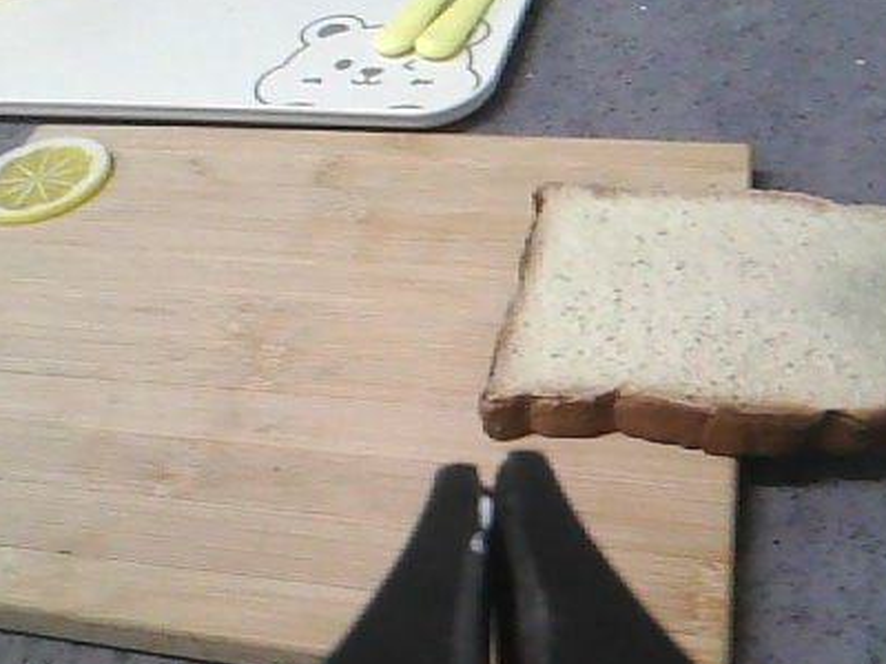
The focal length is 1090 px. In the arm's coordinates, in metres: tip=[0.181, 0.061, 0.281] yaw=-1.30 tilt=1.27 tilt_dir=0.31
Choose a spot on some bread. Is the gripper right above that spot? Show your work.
Bread: at (751, 322)
Going straight down, the gripper lands: below the image
Error right in the image ≈ 0.059 m
Error up in the image ≈ 0.178 m
Image right, in the arm's axes = (cos(yaw), sin(yaw)) = (cos(-1.30), sin(-1.30)) = (0.267, -0.964)
Image up, in the arm's axes = (-sin(yaw), cos(yaw)) = (0.964, 0.267)
Move = error right × image right + error up × image up = 0.059 × (0.267, -0.964) + 0.178 × (0.964, 0.267) = (0.187, -0.009) m
New position = tip + move = (0.181, 0.061) + (0.187, -0.009) = (0.368, 0.052) m
Distance to move = √(0.187² + (-0.009)²) = 0.187 m
Lined up (within 0.02 m)? 0.187 ≥ 0.02, so no
